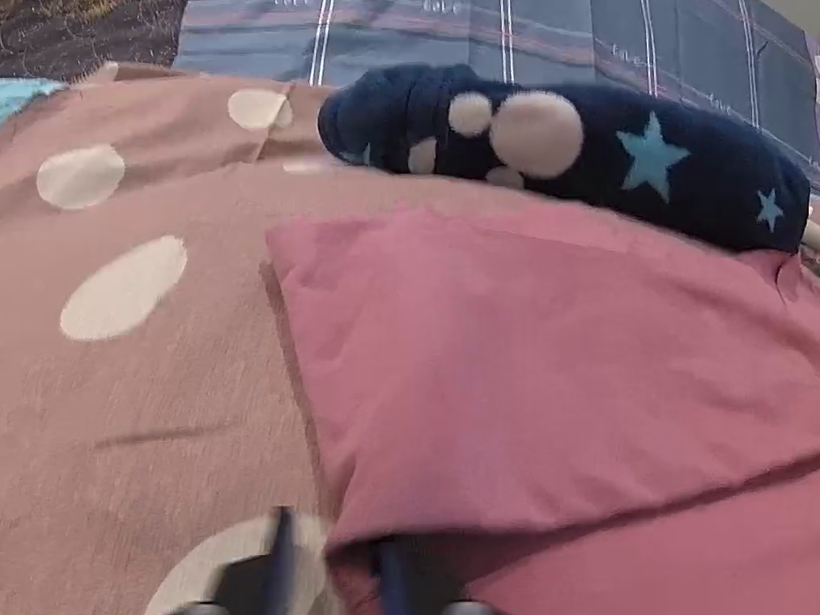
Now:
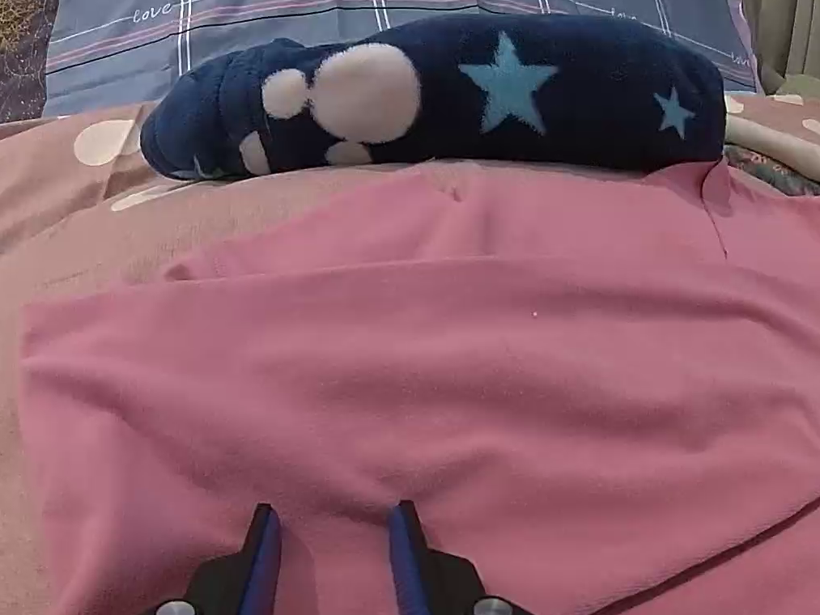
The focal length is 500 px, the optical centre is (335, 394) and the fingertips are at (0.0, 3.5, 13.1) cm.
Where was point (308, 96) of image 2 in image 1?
[489, 122]
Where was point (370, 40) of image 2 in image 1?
[549, 88]
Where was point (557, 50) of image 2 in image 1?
[692, 137]
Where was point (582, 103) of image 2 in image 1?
[703, 185]
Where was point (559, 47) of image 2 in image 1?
[694, 135]
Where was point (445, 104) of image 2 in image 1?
[598, 159]
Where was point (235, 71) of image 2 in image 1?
[427, 82]
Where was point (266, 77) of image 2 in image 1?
[456, 95]
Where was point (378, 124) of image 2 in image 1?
[541, 160]
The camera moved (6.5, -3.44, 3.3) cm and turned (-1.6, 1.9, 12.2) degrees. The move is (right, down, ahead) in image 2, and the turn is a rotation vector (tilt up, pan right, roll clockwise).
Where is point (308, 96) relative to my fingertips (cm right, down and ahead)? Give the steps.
Same point in image 1: (489, 122)
Lens distortion: too large to triangulate
Depth by eye ~ 24.1 cm
Right of the camera ~ -1.5 cm
Down from the camera ~ -16.5 cm
Offset = (right, down, depth) - fingertips = (-1.5, -16.5, 24.1) - (0.0, 3.5, 13.1) = (-1.5, -20.0, 11.0) cm
If I closed now, would that point be between the fingertips? no
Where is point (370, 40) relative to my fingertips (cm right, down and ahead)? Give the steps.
Same point in image 1: (549, 88)
Lens distortion: too large to triangulate
Depth by eye ~ 22.6 cm
Right of the camera ~ 1.9 cm
Down from the camera ~ -19.7 cm
Offset = (right, down, depth) - fingertips = (1.9, -19.7, 22.6) - (0.0, 3.5, 13.1) = (1.9, -23.2, 9.5) cm
If I closed now, would that point be between the fingertips? no
